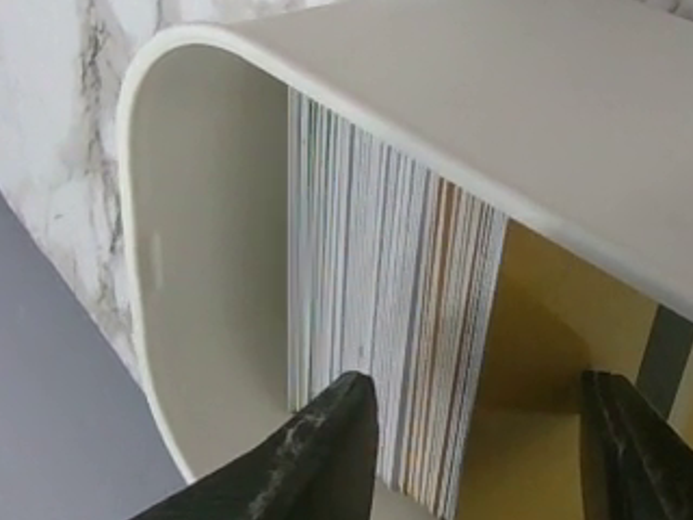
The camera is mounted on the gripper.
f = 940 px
Does the surface at column 94, row 150 appear closer to the camera than the surface at column 434, row 321 in this picture? True or false? -> False.
Looking at this photo, what's the depth of the surface at column 624, row 11, in mm? No need to be exact. -> 155 mm.
Determine the distance from the surface at column 94, row 150 to the surface at column 406, row 146. Measure in mm. No need to be exact. -> 252 mm.
In this image, which is closer: the surface at column 406, row 146 or the surface at column 451, row 456? -> The surface at column 406, row 146.
Let me check the distance from the surface at column 451, row 456 to the surface at column 546, row 464. Measure in mm. No need to be exact. -> 17 mm.
what depth is the surface at column 546, row 464 at
Measure in mm. No need to be exact. -> 154 mm.
Please give distance of the surface at column 434, row 321 from the surface at column 624, row 11. Measure in mm. No need to be exact. -> 62 mm.
Give me the depth of the surface at column 137, row 109. Measure in mm. No need to be exact. -> 152 mm.
